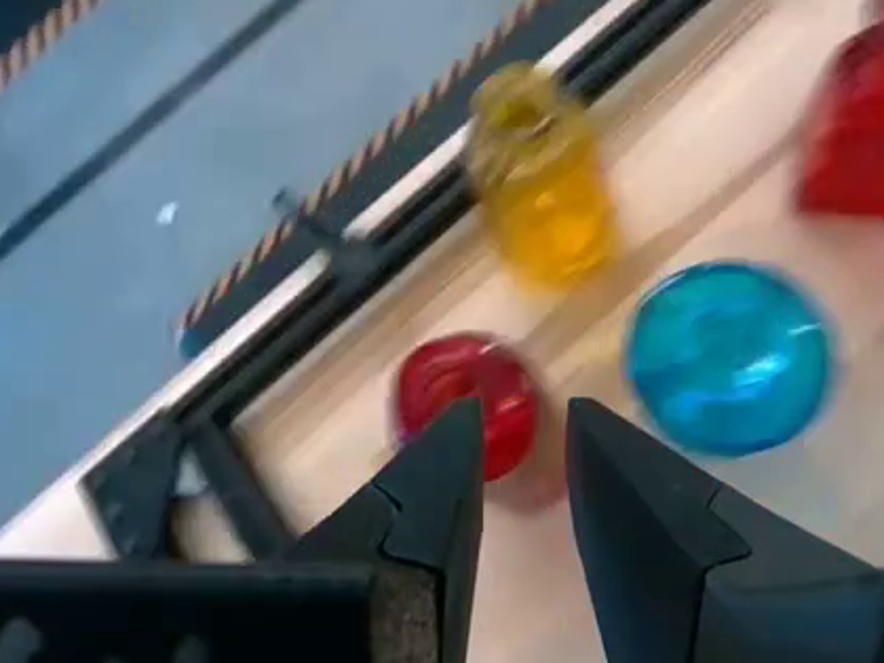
the yellow vase physical width:
0.05 m
lens-to-yellow vase distance:
0.27 m
